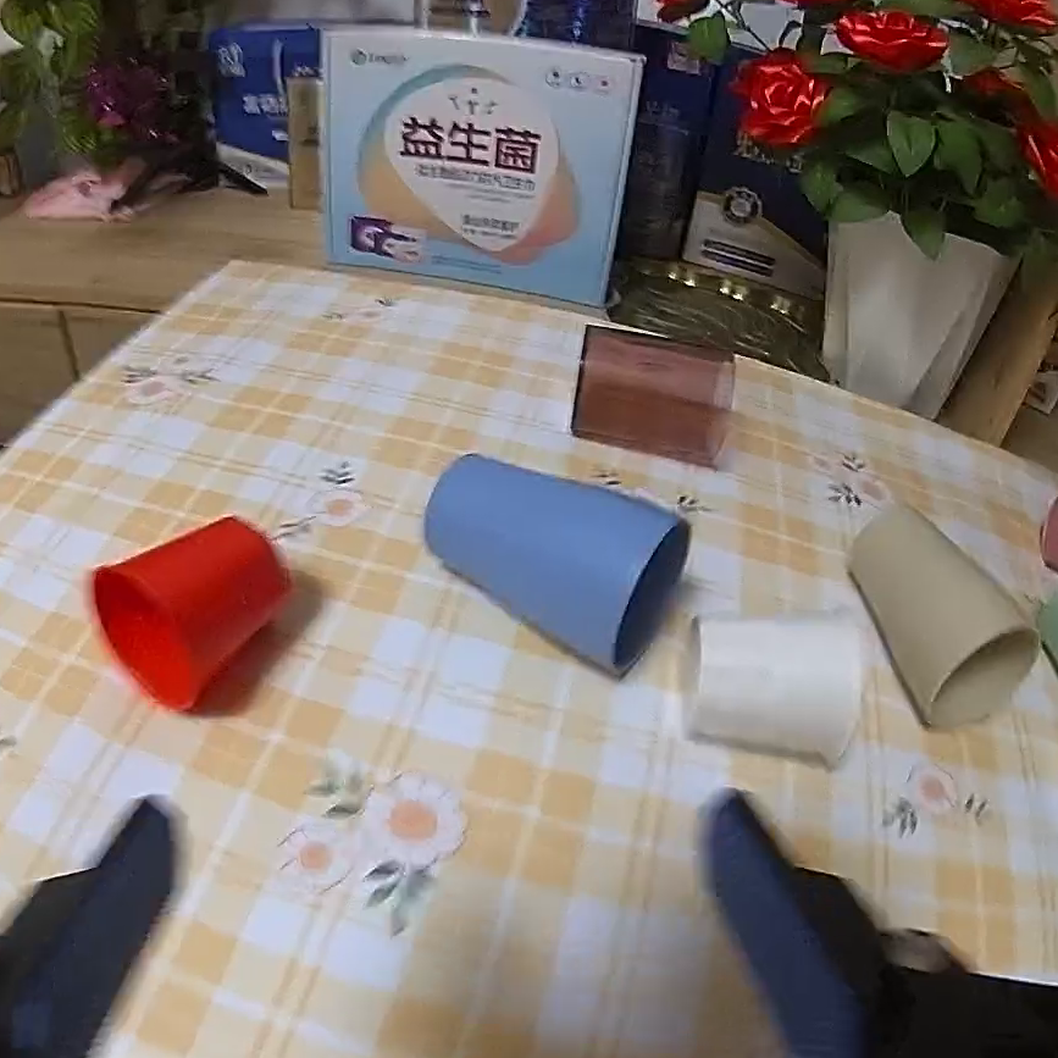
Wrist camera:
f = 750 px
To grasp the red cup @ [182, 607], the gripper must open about 2.1 inches.
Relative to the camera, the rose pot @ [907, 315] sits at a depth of 18.7 inches.
